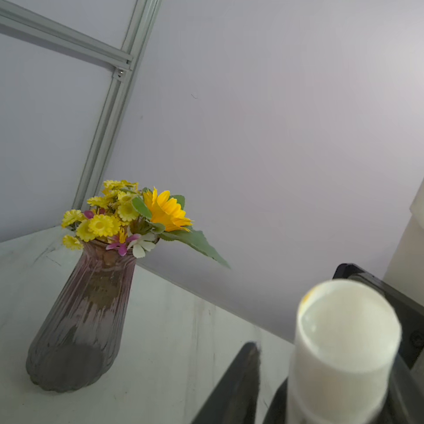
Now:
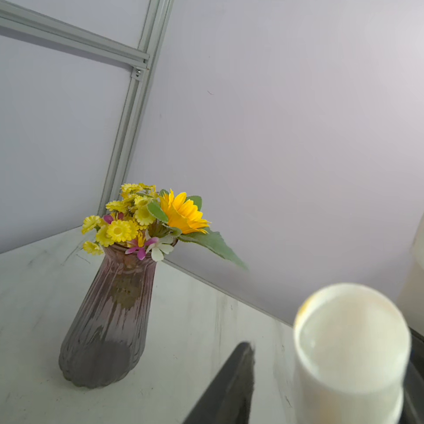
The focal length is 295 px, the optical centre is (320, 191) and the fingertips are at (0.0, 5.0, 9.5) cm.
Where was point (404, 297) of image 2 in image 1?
[396, 264]
